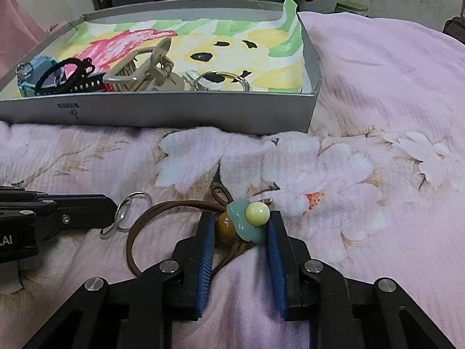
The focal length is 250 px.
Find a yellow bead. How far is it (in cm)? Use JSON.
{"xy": [256, 212], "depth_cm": 10.9}
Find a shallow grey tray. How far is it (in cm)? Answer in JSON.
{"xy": [254, 112], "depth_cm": 15.4}
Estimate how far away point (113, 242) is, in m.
0.11
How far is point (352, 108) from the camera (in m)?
0.19
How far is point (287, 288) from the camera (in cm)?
7.1
